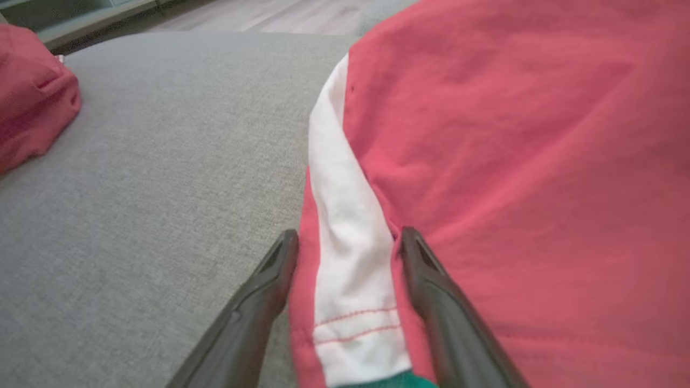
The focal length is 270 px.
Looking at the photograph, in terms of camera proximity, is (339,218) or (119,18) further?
(119,18)

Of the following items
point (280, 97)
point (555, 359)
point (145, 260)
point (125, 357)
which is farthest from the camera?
point (280, 97)

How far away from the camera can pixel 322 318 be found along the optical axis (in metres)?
0.081

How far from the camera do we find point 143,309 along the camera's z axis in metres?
0.100

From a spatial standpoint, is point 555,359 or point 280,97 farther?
point 280,97

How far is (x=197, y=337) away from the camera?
0.092m

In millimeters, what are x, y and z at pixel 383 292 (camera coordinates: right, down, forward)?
(12, 25, 84)

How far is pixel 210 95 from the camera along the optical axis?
0.195 m

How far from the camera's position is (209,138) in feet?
0.520

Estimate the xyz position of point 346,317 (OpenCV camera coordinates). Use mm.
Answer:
(0, 30, 80)

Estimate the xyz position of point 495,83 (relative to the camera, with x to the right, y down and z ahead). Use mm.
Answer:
(57, -50, 99)

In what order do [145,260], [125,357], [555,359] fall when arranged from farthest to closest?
[145,260] > [125,357] > [555,359]

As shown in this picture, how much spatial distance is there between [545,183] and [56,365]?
18.5 centimetres

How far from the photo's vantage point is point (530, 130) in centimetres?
9.2

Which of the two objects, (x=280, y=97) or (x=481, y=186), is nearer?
(x=481, y=186)

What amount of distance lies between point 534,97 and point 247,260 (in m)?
0.123

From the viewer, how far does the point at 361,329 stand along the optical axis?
7.7 cm

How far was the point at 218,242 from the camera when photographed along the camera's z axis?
0.370 ft

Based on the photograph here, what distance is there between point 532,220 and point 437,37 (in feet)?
0.268

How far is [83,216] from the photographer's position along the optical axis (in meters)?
0.131

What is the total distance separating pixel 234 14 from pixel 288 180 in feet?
7.415

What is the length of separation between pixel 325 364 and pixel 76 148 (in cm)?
21.3

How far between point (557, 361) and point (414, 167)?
0.074 meters
